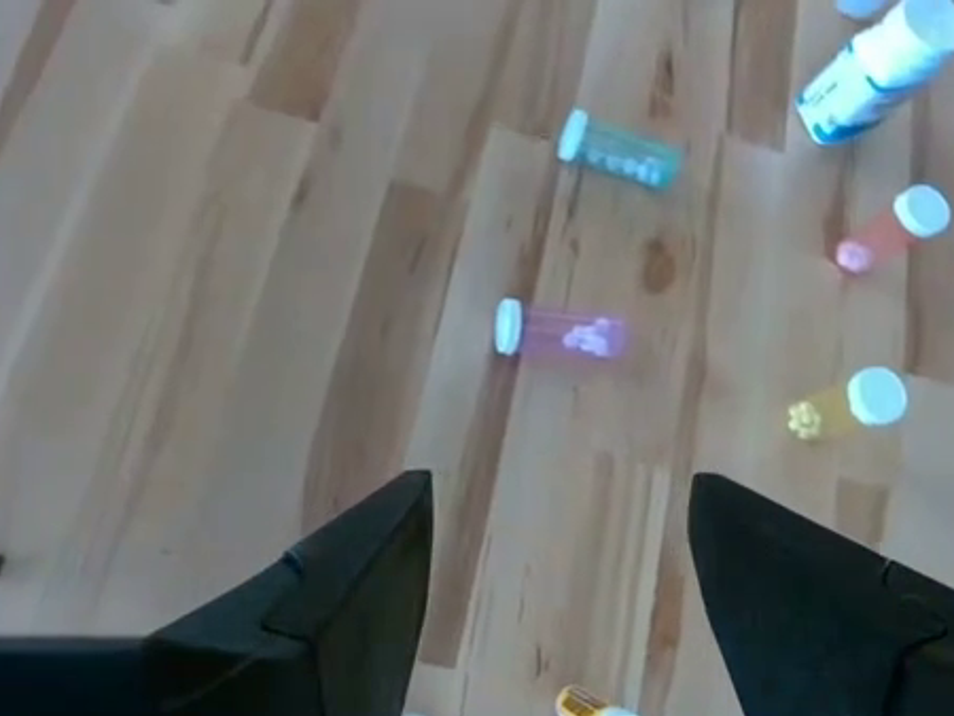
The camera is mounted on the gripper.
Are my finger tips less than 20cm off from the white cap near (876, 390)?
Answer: no
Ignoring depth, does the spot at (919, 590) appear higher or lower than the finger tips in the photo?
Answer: lower
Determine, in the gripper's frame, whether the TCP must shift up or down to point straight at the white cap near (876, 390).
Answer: down
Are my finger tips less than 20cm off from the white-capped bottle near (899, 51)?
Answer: no
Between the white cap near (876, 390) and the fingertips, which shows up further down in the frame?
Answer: the fingertips
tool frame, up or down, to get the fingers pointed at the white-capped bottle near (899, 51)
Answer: up
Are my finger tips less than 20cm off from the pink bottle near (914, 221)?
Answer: no
